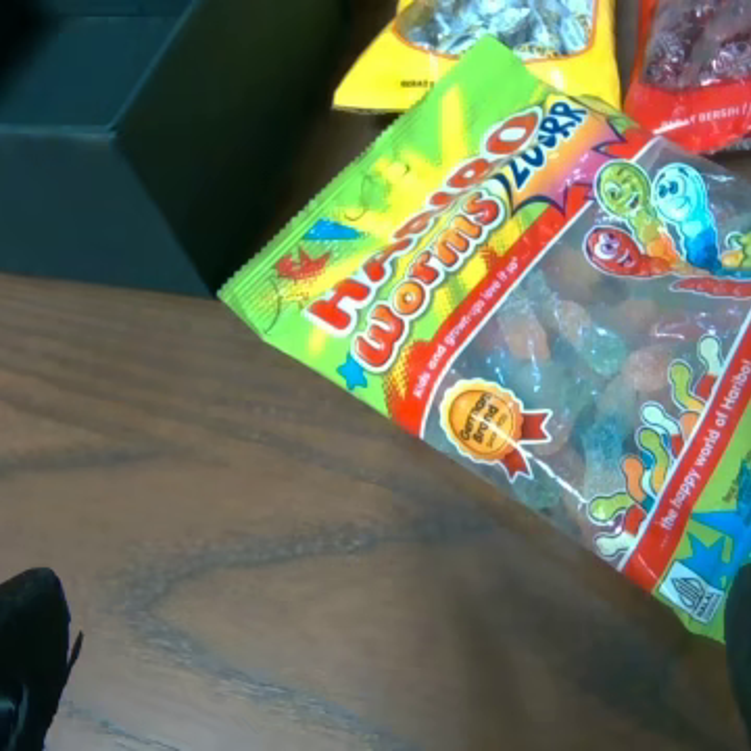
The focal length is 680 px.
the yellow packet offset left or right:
Right: 1 cm
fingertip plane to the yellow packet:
23 cm
